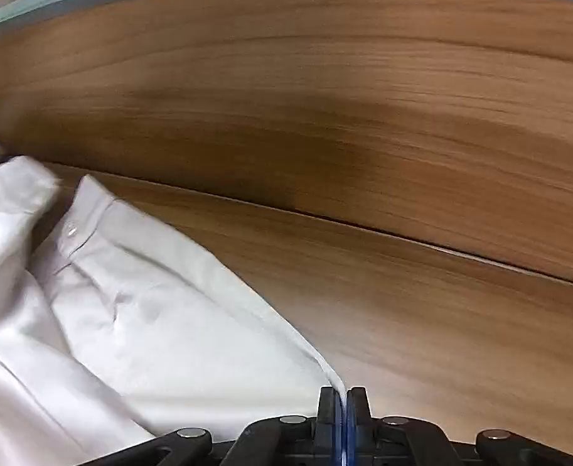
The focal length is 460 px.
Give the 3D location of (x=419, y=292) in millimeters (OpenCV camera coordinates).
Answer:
(64, 28, 222)

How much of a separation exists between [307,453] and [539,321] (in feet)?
0.51

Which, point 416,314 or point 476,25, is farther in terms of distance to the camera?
point 416,314

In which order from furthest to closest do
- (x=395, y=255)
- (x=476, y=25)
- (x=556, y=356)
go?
(x=395, y=255), (x=556, y=356), (x=476, y=25)

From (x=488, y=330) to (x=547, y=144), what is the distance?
0.09m

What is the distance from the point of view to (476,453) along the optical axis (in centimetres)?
7.5

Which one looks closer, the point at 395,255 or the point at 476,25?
the point at 476,25

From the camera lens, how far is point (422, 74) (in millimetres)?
172

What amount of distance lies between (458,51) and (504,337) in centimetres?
12.6

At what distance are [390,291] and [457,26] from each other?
0.13 m

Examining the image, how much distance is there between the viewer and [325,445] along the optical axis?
0.09m

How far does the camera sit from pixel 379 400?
0.19m

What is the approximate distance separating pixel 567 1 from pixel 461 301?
0.14 meters

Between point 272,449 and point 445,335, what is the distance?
148mm

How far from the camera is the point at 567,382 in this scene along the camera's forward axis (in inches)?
6.77

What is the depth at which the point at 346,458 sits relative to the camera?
8.8cm

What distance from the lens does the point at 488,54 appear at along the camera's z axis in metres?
0.15

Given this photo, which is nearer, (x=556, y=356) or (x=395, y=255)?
(x=556, y=356)

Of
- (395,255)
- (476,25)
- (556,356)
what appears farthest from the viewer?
(395,255)

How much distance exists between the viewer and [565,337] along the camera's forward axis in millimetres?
184

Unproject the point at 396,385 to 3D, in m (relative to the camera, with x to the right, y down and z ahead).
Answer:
(0.047, 0.066, 0.194)

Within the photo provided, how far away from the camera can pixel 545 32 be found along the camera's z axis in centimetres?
12.9

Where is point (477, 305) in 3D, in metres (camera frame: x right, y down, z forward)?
(0.090, 0.033, 0.209)
